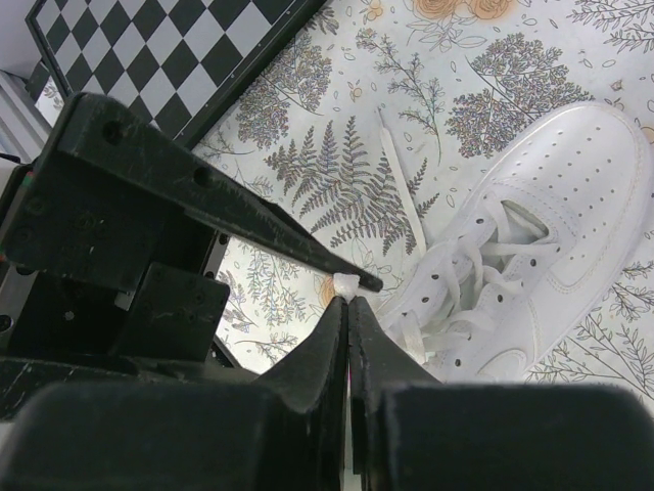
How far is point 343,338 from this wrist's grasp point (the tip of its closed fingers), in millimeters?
43

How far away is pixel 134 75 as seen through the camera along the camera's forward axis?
1.473ft

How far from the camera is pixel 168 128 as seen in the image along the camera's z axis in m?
0.422

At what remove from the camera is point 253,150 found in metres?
0.399

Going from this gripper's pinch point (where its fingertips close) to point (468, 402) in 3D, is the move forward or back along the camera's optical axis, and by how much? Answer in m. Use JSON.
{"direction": "back", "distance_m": 0.116}

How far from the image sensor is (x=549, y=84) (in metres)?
0.286

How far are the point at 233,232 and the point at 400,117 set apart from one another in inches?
8.47

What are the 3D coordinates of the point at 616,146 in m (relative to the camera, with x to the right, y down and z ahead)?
(0.151, -0.051, 0.221)

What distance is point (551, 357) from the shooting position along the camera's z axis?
275 millimetres

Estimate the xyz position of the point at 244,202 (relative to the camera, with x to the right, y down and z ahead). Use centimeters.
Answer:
(-3.0, -1.6, 16.5)

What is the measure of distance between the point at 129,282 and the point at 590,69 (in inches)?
11.63

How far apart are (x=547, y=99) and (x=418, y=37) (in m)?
0.109

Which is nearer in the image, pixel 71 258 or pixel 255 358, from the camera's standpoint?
pixel 71 258

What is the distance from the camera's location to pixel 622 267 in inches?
10.05

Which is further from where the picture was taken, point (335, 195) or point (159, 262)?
point (335, 195)

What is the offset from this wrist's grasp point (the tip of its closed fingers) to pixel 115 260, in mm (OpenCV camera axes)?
(-84, -15, 15)

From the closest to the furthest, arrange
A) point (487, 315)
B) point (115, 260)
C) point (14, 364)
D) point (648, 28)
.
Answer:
point (14, 364)
point (115, 260)
point (487, 315)
point (648, 28)

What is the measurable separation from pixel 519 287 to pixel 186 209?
162mm

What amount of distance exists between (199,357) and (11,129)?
0.555 metres

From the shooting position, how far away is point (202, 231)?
0.203m

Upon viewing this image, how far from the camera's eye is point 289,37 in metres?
0.383

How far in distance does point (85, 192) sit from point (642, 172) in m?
0.258

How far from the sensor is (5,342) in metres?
0.147

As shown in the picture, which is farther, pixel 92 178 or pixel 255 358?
pixel 255 358

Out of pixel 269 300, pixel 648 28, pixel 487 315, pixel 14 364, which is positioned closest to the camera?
pixel 14 364

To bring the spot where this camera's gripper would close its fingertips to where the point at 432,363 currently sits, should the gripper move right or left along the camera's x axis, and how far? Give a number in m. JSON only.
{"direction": "right", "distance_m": 0.043}

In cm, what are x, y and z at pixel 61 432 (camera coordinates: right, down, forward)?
(-1.9, 1.4, 3.3)
